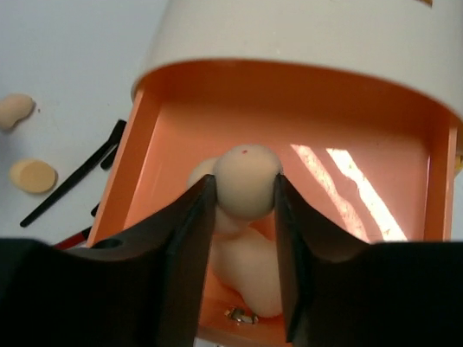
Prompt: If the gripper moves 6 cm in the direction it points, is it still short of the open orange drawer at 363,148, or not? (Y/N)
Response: N

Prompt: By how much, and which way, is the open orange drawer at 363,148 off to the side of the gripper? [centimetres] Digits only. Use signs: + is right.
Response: 7.0

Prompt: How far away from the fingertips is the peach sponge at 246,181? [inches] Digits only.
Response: 0.3

